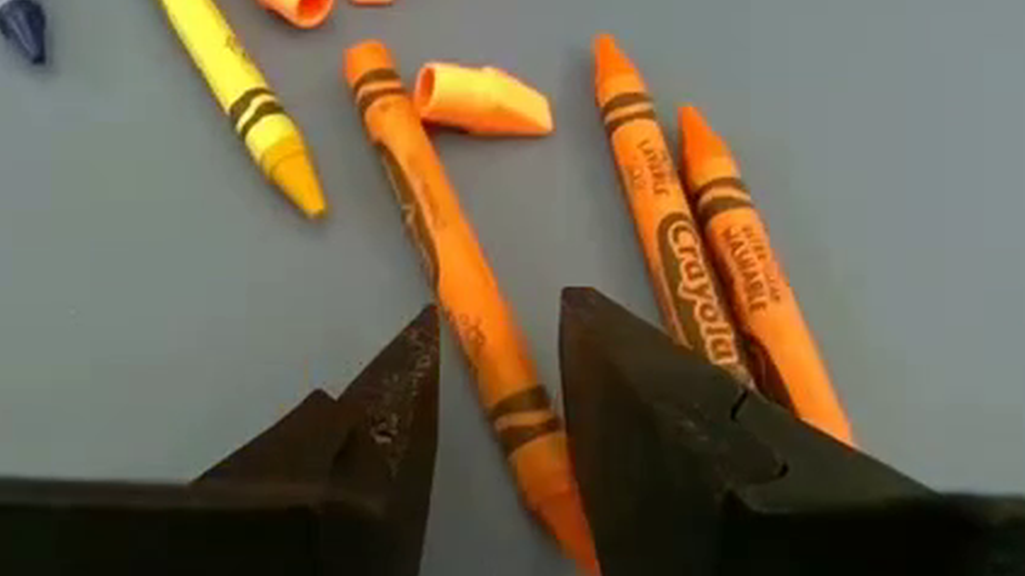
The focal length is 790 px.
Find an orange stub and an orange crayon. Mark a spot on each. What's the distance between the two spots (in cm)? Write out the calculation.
Orange stub: at (474, 98), depth ~ 13.3 cm
Orange crayon: at (528, 424), depth ~ 10.4 cm
Offset across the image ~ 4.6 cm
Depth offset = 13.3 - 10.4 = 2.9 cm
Total distance = sqrt(offset across the image**2 + depth offset**2) = sqrt(4.6**2 + 2.9**2) = 5.4 cm
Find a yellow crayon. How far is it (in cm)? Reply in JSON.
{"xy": [268, 132], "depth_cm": 12.6}
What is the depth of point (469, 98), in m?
0.133
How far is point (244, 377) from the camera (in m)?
0.109
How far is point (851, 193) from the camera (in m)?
0.140
